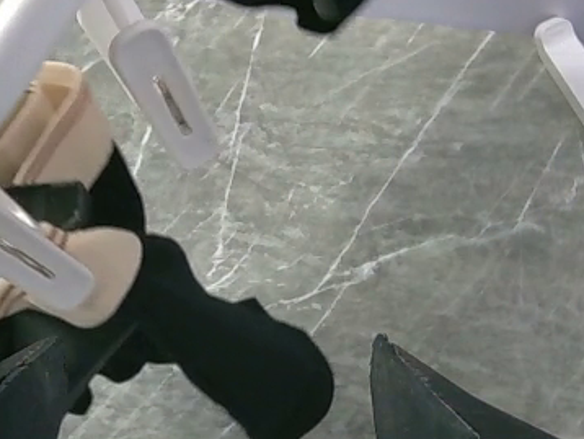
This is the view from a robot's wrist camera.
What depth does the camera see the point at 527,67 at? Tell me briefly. 634 mm or so.
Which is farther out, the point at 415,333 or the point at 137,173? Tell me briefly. My answer is the point at 137,173.
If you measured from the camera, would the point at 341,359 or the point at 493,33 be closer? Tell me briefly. The point at 341,359 is the nearer one.
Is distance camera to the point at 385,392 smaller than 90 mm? no
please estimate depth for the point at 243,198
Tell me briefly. It's 634 mm away.
